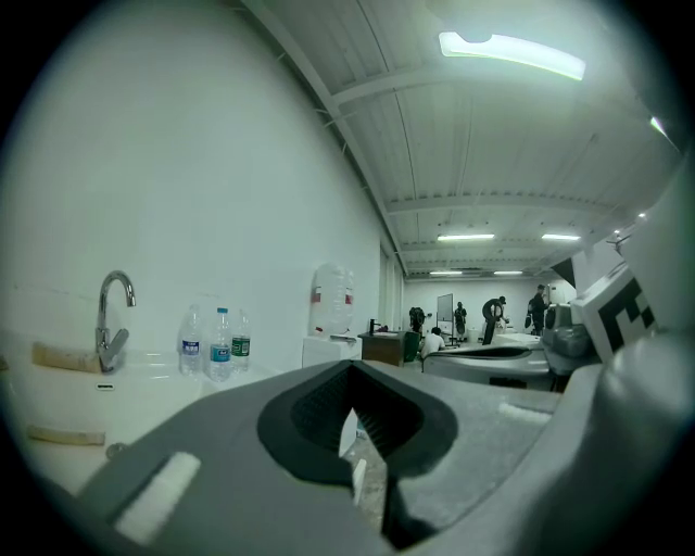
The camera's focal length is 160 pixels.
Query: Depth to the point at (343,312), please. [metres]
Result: 1.019 m.
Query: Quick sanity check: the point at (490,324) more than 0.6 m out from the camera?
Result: Yes.
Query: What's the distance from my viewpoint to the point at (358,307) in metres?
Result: 1.891 m.
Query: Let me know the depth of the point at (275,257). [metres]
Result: 0.800 m.
